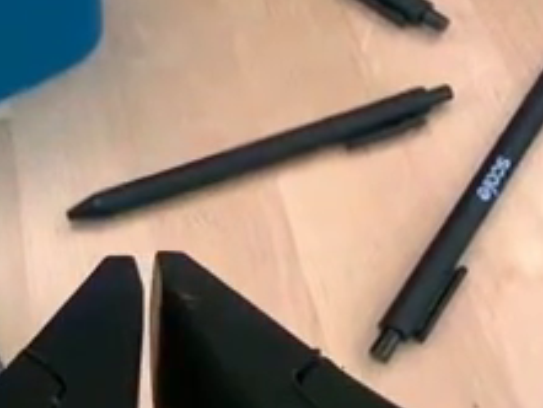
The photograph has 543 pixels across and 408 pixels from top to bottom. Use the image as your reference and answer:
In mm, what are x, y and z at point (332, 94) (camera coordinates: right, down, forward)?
(21, -42, 314)

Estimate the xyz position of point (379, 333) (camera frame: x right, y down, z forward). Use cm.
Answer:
(3.1, 3.9, 26.4)

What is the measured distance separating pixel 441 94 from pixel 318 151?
0.157 feet

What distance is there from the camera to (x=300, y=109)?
310 mm

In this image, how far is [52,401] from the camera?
0.062 m

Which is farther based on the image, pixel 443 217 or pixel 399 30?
pixel 399 30

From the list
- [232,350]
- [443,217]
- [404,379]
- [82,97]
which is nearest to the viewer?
[232,350]

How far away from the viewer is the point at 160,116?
307mm

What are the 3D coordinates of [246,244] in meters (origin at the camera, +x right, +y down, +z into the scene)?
(-0.010, 0.014, 0.282)

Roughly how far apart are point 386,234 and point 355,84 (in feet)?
0.211

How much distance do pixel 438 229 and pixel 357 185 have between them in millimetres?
30

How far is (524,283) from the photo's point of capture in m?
0.279

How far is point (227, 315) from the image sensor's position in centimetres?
8.5

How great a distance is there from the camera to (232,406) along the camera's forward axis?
7.0 cm

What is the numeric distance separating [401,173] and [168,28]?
0.111 meters

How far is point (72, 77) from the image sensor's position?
1.036 feet

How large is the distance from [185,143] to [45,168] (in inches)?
2.13

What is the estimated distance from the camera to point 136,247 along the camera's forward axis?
0.279 meters

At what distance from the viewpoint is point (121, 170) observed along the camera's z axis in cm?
29.4

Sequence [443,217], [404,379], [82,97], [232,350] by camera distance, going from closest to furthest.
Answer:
[232,350]
[404,379]
[443,217]
[82,97]

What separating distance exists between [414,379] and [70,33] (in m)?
0.172

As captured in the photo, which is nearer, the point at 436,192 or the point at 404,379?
the point at 404,379

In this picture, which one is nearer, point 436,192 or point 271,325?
point 271,325
